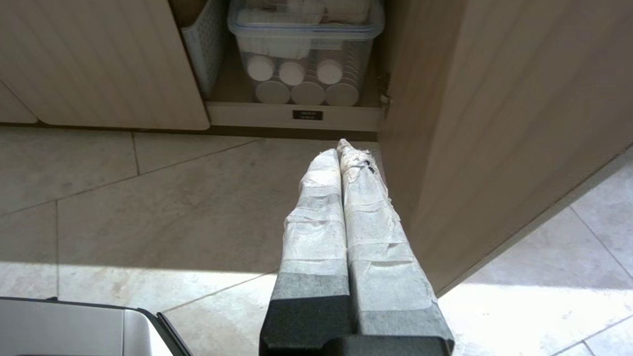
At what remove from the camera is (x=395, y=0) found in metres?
0.672

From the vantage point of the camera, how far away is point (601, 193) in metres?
0.866

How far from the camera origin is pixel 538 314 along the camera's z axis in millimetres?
708

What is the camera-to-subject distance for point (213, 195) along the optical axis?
0.817 m

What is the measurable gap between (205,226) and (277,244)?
165mm

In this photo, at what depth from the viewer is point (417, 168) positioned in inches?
23.34

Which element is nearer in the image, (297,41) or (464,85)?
(464,85)

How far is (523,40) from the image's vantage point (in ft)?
0.998

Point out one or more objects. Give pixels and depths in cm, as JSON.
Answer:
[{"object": "open door", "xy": [496, 116], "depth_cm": 35.2}]

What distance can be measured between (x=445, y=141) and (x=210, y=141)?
0.614m

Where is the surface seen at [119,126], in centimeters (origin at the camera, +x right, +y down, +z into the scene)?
(-47.8, -12.5, 84.8)

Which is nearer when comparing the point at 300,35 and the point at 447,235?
the point at 447,235

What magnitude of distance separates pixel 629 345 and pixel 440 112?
2.056 ft

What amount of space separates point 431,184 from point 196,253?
49.7cm

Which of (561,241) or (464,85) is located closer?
(464,85)

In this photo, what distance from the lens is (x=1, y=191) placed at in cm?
80.1

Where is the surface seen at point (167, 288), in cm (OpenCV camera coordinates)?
(-29.8, 22.0, 70.0)

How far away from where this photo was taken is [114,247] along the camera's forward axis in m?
0.741
